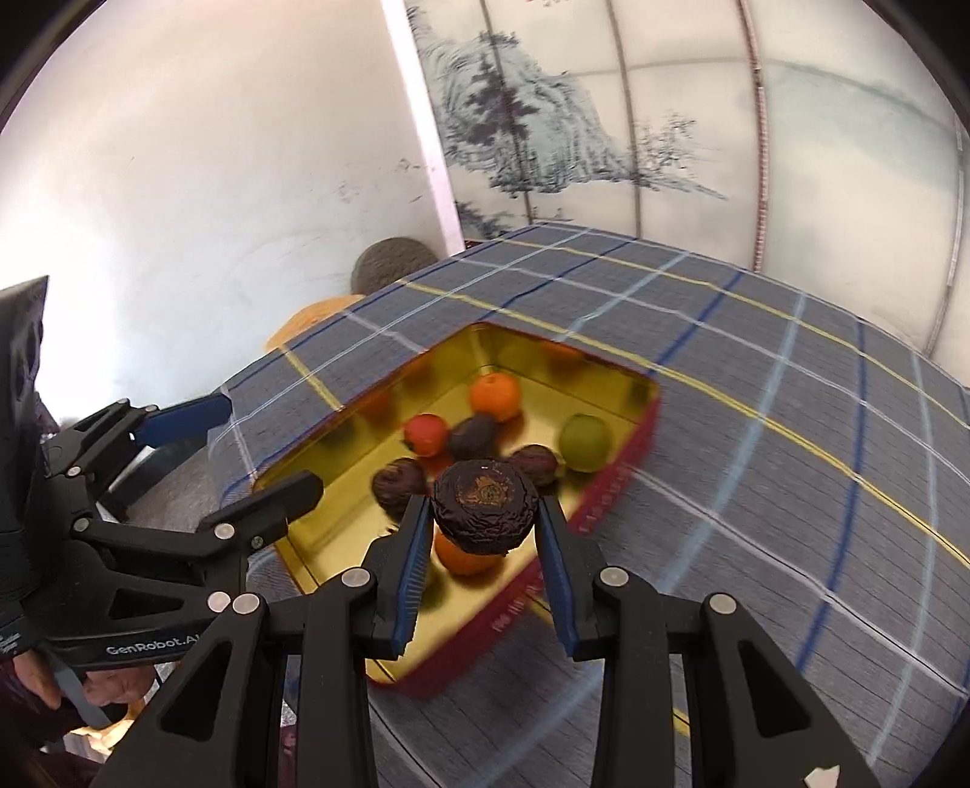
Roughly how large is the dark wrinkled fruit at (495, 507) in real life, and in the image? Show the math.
True size ≈ 3.2 cm
Edge pixels: (433, 504), (536, 509)
Apparent size = sqrt((536 - 433)^2 + (509 - 504)^2) = 103 px
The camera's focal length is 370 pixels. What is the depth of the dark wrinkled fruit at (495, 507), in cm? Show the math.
Distance from the camera = focal length * true size / apparent size = 370 * 3.2 / 103 = 11.5 cm
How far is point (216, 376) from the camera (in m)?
1.369
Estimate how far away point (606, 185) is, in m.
1.016
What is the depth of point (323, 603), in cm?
6.8
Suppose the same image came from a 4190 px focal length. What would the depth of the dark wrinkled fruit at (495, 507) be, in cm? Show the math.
Distance from the camera = focal length * true size / apparent size = 4190 * 3.2 / 103 = 130.2 cm
